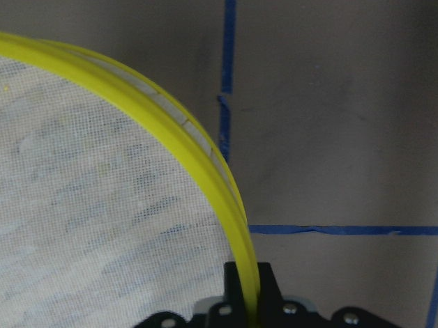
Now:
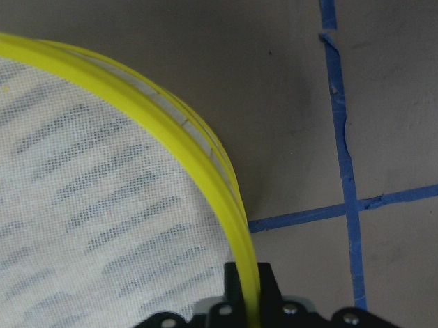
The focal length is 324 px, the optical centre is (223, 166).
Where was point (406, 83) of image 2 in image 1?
[276, 144]
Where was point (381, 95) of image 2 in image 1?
[257, 149]
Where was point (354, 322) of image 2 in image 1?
on the gripper
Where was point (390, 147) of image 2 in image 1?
[258, 189]
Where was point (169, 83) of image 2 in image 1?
hidden
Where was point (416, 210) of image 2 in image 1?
[272, 242]
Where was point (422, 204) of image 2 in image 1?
[277, 238]
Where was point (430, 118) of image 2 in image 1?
[291, 174]
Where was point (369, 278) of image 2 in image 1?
hidden
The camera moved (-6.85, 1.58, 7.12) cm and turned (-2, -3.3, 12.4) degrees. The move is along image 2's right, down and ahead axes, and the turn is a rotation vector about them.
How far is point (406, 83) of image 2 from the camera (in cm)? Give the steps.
Same point in image 1: (276, 144)
Lens distortion: small
With the camera's turn undone = (276, 144) rotated by (2, 3.3, -12.4) degrees = (288, 119)
Disparity in x = 288 − 406 = -118 px
Pixels from centre = 288 − 223 = 65 px
Depth = (focal length × move right − pixels from centre × move ahead) / disparity = (324 × (-6.85) − 65 × 7.12) / (-118) = (-2219.4 − 462.8) / (-118) = -2682.2 / (-118) = 22.7 cm
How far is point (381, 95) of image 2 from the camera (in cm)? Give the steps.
Same point in image 1: (257, 149)
Lens distortion: small
With the camera's turn undone = (257, 149) rotated by (2, 3.3, -12.4) degrees = (270, 129)
Disparity in x = 270 − 381 = -111 px
Pixels from centre = 270 − 223 = 47 px
Depth = (focal length × move right − pixels from centre × move ahead) / disparity = (324 × (-6.85) − 47 × 7.12) / (-111) = (-2219.4 − 334.64) / (-111) = -2554.04 / (-111) = 23.0 cm
